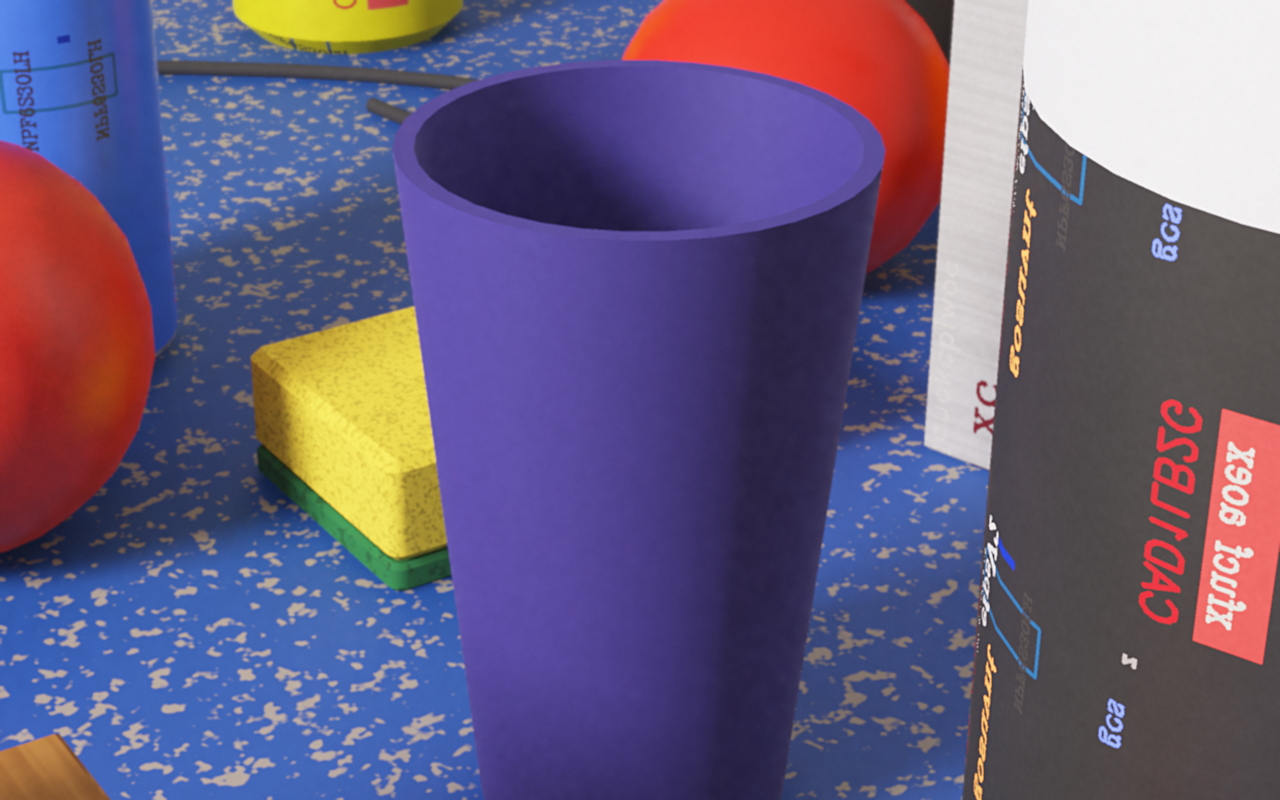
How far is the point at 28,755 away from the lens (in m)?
0.356

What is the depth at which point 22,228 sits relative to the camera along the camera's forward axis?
1.462 ft

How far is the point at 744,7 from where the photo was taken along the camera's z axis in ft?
1.816

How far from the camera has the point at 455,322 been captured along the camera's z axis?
14.07 inches

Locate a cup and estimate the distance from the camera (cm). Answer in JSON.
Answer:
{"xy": [635, 408], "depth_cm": 35.1}

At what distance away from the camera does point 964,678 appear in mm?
446

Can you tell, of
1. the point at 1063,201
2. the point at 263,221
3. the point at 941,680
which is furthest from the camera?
the point at 263,221

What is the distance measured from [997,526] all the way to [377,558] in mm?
210

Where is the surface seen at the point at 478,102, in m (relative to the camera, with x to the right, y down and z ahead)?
(-0.024, -0.045, 0.388)

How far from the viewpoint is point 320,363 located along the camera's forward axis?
49.2 centimetres

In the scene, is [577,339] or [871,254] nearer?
[577,339]

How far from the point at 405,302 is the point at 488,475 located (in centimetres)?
22.0

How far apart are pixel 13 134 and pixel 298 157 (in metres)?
0.157

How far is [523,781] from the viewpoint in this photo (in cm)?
39.5

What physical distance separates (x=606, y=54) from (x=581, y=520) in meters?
0.388

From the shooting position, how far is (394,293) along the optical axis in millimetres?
586

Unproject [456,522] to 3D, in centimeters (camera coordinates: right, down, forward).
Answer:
(-2.7, 1.8, 38.1)

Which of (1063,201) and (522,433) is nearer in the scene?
(1063,201)
